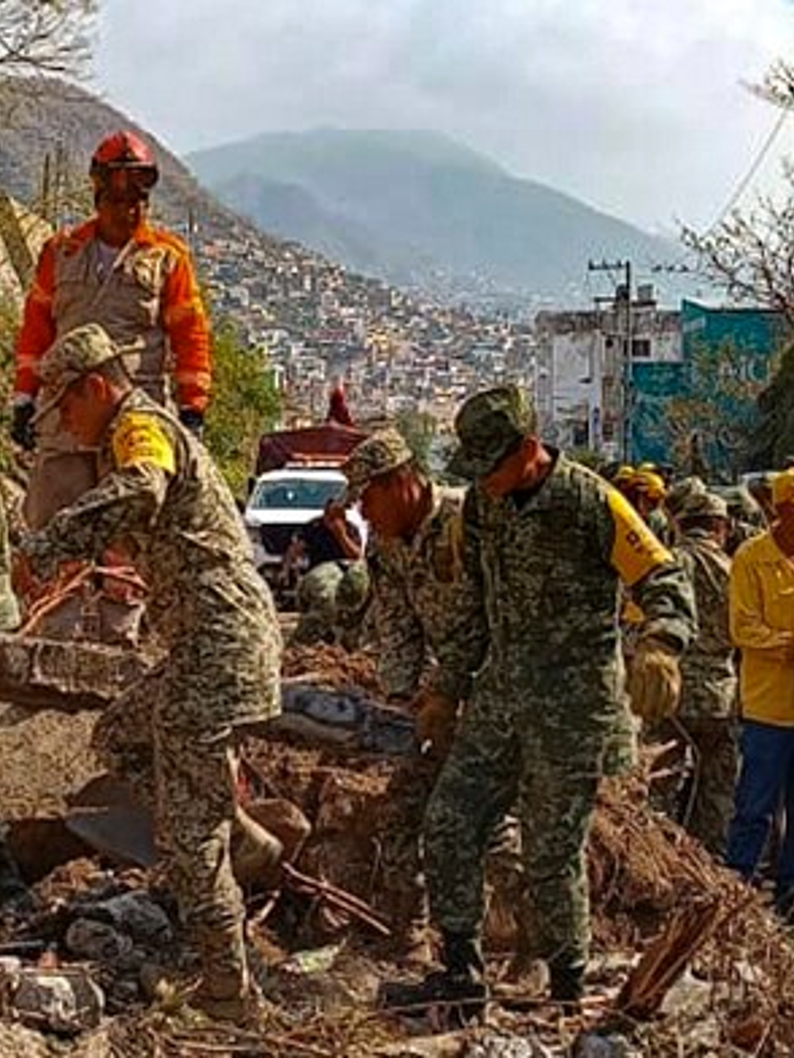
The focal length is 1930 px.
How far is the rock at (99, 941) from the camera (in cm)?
597.3
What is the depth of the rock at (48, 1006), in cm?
471.9
